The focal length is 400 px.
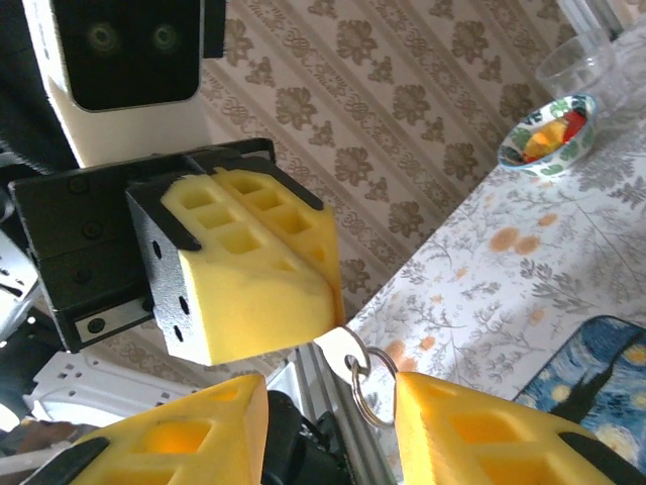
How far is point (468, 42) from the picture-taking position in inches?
25.72

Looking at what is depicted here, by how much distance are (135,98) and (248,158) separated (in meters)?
0.041

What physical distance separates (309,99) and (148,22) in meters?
0.539

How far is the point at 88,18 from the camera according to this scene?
0.352ft

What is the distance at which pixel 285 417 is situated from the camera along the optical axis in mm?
383

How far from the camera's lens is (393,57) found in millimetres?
637

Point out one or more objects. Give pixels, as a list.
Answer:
- key (354, 347)

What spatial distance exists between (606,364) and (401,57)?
556 mm

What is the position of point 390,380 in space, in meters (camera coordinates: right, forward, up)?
(0.078, 0.481, -0.169)

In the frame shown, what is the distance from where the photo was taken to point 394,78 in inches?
25.44

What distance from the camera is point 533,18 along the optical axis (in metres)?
0.663

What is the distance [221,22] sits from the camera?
0.445ft

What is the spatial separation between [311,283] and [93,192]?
79mm

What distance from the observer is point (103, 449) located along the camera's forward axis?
2.40 inches

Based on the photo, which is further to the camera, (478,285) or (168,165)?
(478,285)

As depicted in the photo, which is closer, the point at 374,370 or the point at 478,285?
the point at 478,285

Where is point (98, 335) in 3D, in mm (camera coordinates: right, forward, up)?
(-84, 144, -35)

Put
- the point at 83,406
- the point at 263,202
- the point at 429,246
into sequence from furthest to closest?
the point at 429,246
the point at 83,406
the point at 263,202
